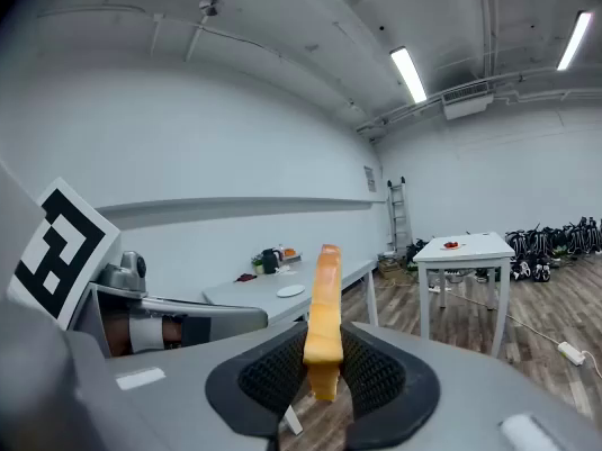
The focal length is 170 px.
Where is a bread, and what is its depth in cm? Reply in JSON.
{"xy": [325, 310], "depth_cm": 11.2}
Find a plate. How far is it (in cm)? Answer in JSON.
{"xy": [290, 290], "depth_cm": 86.9}
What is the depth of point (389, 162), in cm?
367.1
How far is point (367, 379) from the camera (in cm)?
7.0
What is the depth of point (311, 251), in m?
2.09
